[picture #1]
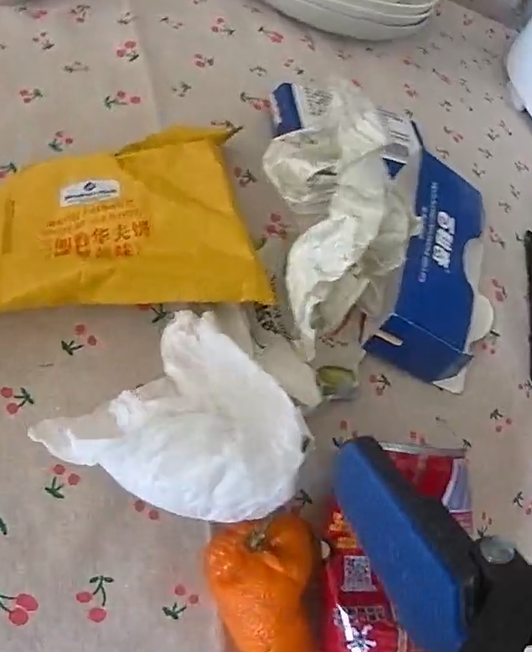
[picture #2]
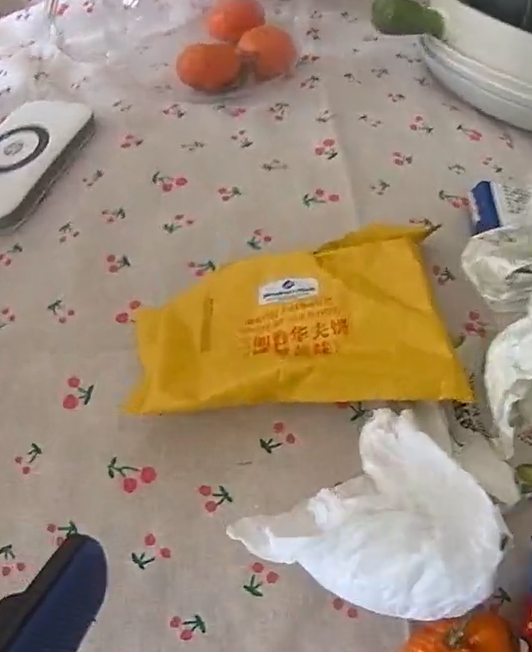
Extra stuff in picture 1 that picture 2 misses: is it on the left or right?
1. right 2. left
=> 1
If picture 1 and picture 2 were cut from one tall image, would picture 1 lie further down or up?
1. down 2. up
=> 1
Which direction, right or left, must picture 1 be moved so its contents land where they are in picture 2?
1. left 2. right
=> 2
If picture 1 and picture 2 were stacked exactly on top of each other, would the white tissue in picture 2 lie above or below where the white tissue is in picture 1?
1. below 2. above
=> 1
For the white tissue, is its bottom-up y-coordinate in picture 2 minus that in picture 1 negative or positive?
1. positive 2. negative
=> 2
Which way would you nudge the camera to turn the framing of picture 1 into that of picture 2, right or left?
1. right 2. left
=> 2
